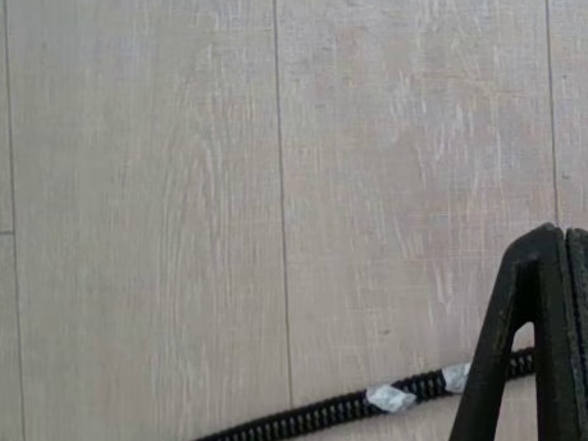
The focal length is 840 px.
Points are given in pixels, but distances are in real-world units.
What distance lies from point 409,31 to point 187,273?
251mm

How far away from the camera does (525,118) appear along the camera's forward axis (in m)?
0.627

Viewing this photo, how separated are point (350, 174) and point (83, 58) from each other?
0.221 metres

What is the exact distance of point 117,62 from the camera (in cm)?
69.6

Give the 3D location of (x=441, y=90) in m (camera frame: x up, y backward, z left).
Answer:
(0.099, -0.643, -0.113)

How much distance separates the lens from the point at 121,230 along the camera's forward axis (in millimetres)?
685

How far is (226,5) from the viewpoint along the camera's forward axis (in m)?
0.684

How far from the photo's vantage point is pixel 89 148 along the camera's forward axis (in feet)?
2.280

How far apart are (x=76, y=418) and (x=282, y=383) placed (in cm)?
15.9

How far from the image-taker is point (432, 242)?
2.079 feet

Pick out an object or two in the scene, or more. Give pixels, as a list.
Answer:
- curly black cable (336, 417)

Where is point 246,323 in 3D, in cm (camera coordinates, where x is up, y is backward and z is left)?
(-7.9, -65.8, 3.4)

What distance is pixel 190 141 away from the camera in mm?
680

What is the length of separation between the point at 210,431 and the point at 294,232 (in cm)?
16.4

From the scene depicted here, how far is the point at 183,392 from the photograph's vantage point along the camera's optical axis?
2.178ft
